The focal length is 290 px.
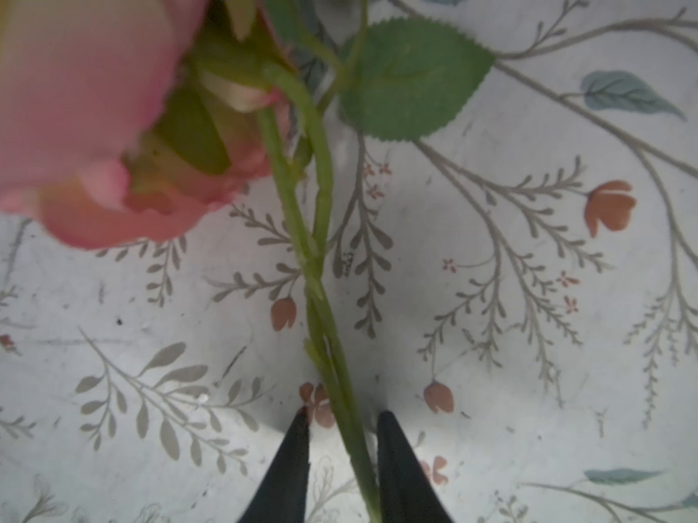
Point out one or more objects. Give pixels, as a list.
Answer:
- pink rose (59, 113)

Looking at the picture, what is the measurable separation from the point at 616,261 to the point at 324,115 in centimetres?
9.7

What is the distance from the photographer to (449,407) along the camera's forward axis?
98mm

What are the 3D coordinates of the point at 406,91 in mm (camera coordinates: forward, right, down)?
(81, 16, -44)

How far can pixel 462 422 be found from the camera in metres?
0.10

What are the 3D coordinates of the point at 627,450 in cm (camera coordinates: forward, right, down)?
(10.3, 9.6, 6.1)

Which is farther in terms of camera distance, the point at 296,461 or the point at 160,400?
the point at 160,400

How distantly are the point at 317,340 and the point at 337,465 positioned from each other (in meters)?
0.04

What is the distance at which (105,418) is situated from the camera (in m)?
0.09

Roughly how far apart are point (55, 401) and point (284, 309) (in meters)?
0.08

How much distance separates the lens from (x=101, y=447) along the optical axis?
9.6 cm

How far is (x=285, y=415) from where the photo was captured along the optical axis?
0.315ft

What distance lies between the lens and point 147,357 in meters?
0.09

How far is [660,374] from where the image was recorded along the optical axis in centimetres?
9.9

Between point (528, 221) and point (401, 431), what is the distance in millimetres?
68

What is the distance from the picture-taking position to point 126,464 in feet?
0.32

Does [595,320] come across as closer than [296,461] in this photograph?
No
